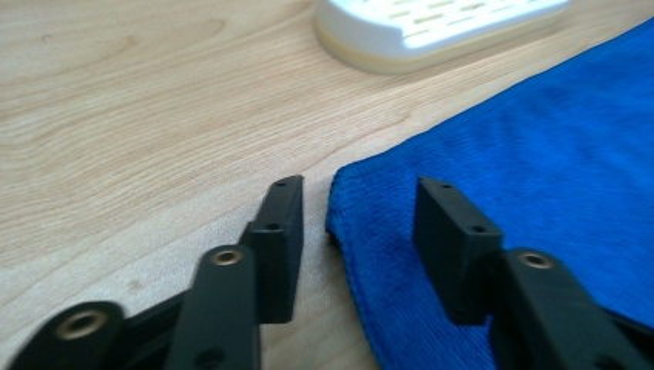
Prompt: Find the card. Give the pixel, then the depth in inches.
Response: I don't see any card in this image.

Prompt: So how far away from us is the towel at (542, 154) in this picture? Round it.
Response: 6 in

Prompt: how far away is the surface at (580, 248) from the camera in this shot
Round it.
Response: 5 in

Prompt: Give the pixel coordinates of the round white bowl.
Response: This photo doesn't show any round white bowl.

